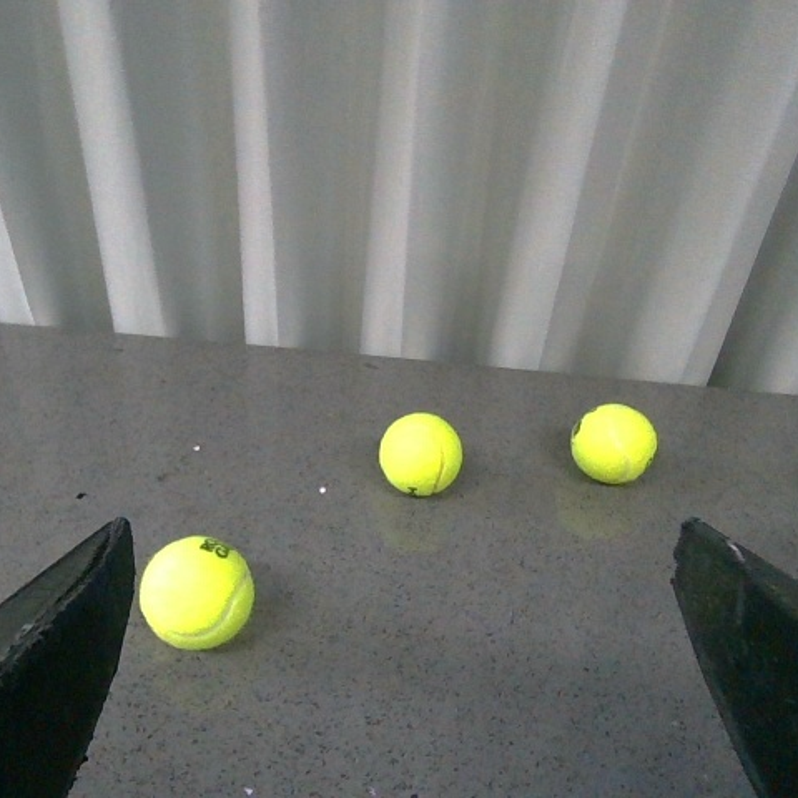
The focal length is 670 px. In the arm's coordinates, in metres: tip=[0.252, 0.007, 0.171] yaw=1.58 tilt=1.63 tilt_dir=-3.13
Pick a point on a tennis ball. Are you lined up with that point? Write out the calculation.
Tennis ball: pixel (197, 586)
Spot straight below the gripper: below the picture
Gap right in the picture ≈ -0.085 m
Gap up in the picture ≈ 0.216 m
Picture right, in the arm's axes = (cos(yaw), sin(yaw)) = (cos(1.58), sin(1.58)) = (-0.009, 1.000)
Picture up, in the arm's axes = (-sin(yaw), cos(yaw)) = (-1.000, -0.009)
Move = gap right × picture right + gap up × picture up = -0.085 × (-0.009, 1.000) + 0.216 × (-1.000, -0.009) = (-0.215, -0.087) m
New position = tip + move = (0.252, 0.007) + (-0.215, -0.087) = (0.037, -0.080) m
Length of the move = √((-0.215)² + (-0.087)²) = 0.232 m
Lined up (within 0.02 m)? 0.232 ≥ 0.02, so no
